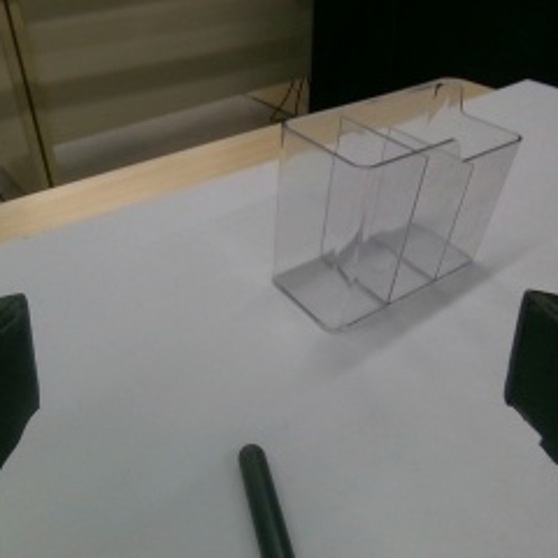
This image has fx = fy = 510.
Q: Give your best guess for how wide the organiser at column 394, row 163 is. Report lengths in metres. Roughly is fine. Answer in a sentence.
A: The width of the organiser at column 394, row 163 is 0.13 metres.
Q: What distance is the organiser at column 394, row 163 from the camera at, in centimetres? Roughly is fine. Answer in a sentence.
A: Relative to the camera, the organiser at column 394, row 163 sits at a depth of 22 centimetres.
